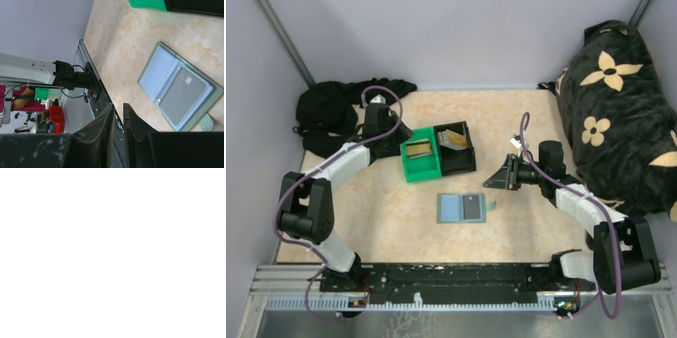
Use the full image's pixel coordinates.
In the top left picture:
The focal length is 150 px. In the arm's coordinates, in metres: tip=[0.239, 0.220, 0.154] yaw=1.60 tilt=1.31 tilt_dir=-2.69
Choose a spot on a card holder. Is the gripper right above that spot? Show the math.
Card holder: pixel (157, 73)
Going straight down, the gripper lands at: (197, 109)
Offset right in the image: about -0.072 m
Offset up in the image: about 0.071 m
Image right, in the arm's axes = (cos(yaw), sin(yaw)) = (cos(1.60), sin(1.60)) = (-0.029, 1.000)
Image up, in the arm's axes = (-sin(yaw), cos(yaw)) = (-1.000, -0.029)
Move = offset right * image right + offset up * image up = -0.072 * (-0.029, 1.000) + 0.071 * (-1.000, -0.029) = (-0.069, -0.074) m
Goal = tip + move = (0.239, 0.220) + (-0.069, -0.074) = (0.170, 0.146) m
Distance to move = sqrt((-0.069)^2 + (-0.074)^2) = 0.101 m
Lined up (within 0.02 m)? 0.101 >= 0.02, so no
